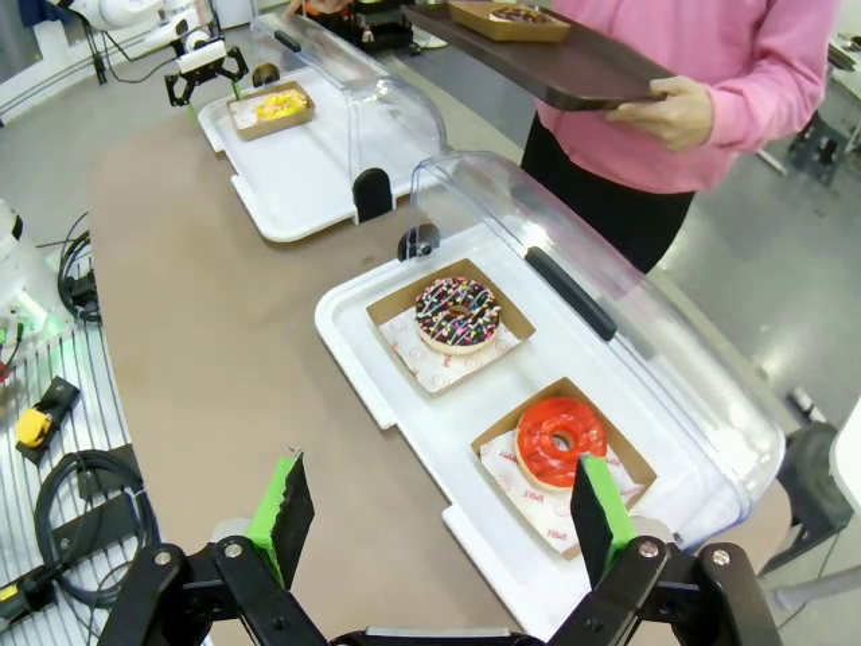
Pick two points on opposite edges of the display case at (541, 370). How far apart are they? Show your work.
True span ~ 26.5 cm
Endpoints: (421, 460), (654, 288)
Apparent span = sqrt((654 - 421)**2 + (460 - 288)**2) = 290 px
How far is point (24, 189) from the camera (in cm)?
199.9
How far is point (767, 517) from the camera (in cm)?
43.4
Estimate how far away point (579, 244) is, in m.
0.405
